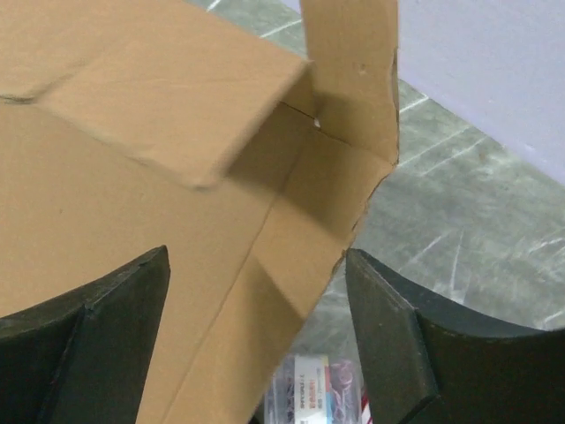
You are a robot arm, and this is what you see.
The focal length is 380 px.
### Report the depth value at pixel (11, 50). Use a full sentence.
Seen from the camera, pixel (11, 50) lies at a depth of 5 inches.

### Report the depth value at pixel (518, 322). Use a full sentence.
Seen from the camera, pixel (518, 322) lies at a depth of 11 inches.

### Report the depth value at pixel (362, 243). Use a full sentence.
Seen from the camera, pixel (362, 243) lies at a depth of 12 inches.

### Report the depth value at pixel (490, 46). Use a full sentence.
Seen from the camera, pixel (490, 46) lies at a depth of 12 inches.

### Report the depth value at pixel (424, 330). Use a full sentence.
Seen from the camera, pixel (424, 330) lies at a depth of 3 inches.

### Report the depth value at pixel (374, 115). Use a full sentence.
Seen from the camera, pixel (374, 115) lies at a depth of 5 inches.

